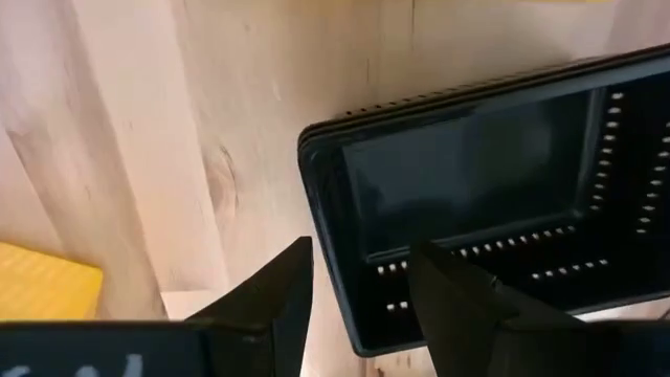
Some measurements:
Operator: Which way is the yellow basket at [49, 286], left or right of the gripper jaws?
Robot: Left
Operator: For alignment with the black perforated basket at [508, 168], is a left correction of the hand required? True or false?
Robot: False
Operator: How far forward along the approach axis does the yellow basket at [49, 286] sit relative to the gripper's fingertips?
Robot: Approx. 5.8 centimetres
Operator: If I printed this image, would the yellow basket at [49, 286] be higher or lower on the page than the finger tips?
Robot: Lower
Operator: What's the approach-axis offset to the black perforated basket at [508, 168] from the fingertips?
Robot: Approx. 8.6 centimetres
